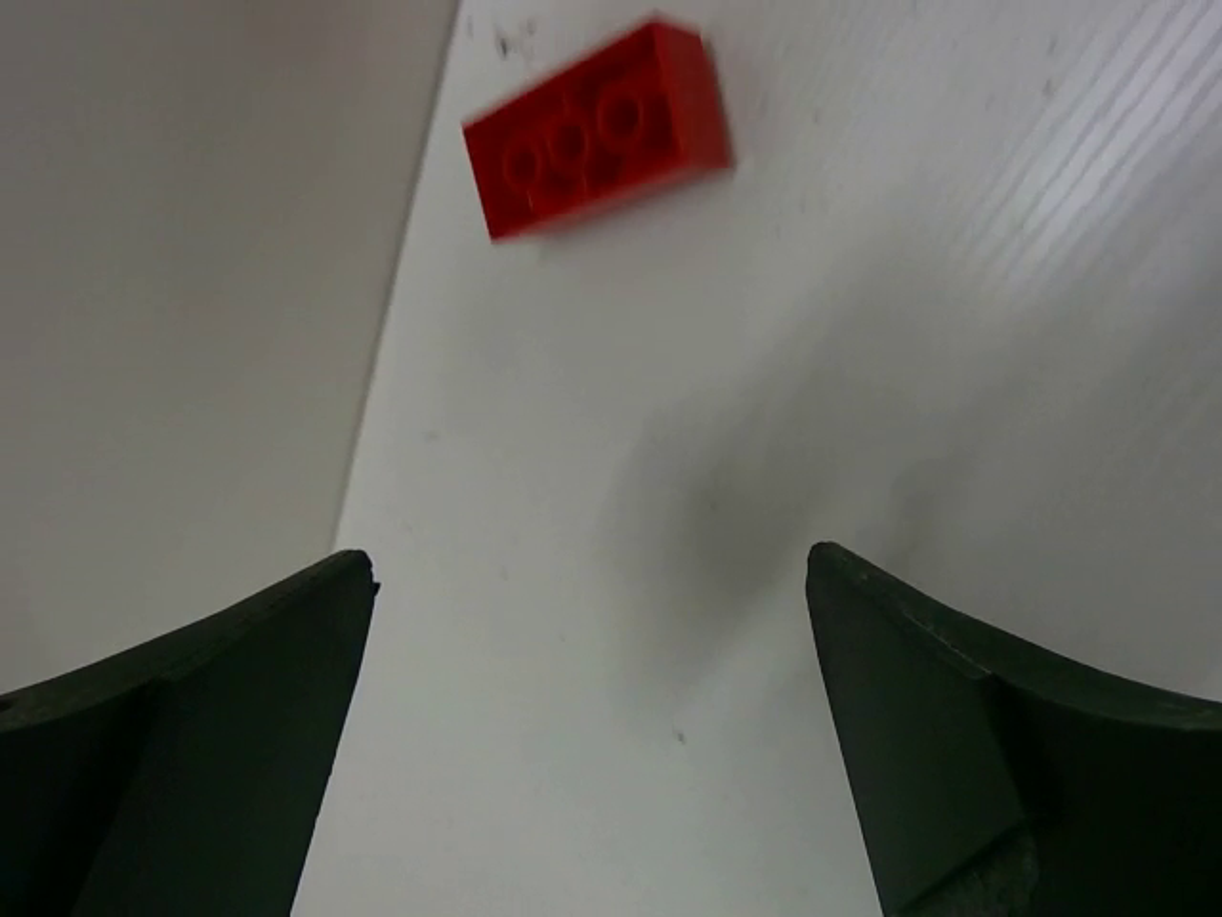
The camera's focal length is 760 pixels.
The red brick length?
(a) 11.0 centimeters (b) 6.7 centimeters (c) 2.5 centimeters (d) 4.1 centimeters
Answer:
b
What's the actual width across the red brick?
(a) 1.0 centimeters (b) 3.3 centimeters (c) 1.8 centimeters (d) 6.1 centimeters
Answer:
b
